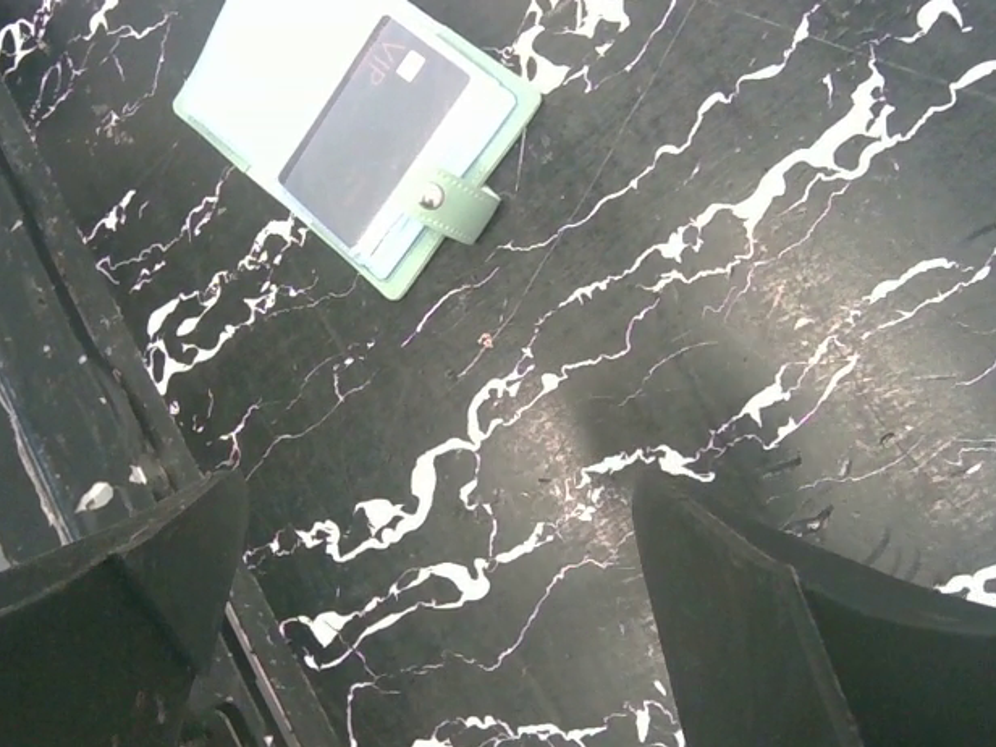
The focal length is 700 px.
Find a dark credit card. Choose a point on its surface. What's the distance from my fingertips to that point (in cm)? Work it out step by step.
Where the fingertips would meet: pixel (438, 485), depth ≈ 14.9 cm
Dark credit card: pixel (396, 96), depth ≈ 29.2 cm
Forward = object depth - fingertip depth = 29.2 - 14.9 = 14.3 cm
Right of the fingertips ≈ -1.9 cm
Down from the fingertips ≈ -14.4 cm
Distance = √(forward² + right² + down²) = √(14.3² + (-1.9)² + (-14.4)²) = 20.4 cm
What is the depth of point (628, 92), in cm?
26.7
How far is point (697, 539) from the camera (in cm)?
11.1
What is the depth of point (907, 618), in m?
0.066
